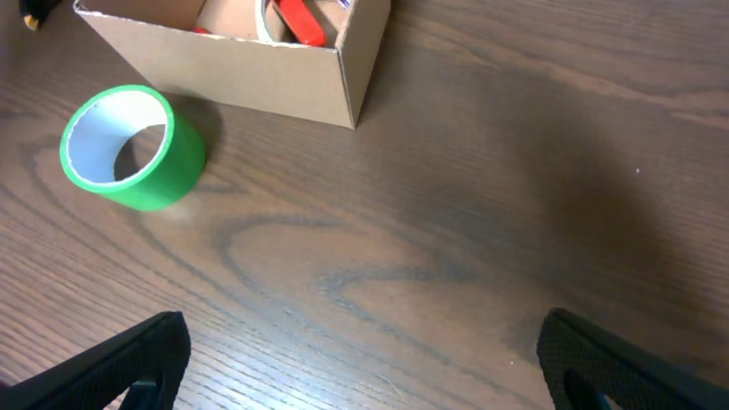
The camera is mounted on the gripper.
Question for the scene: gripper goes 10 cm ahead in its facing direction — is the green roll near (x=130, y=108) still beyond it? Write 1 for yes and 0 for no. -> 1
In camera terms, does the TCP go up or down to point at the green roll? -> up
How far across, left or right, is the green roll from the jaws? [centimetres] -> 19 cm left
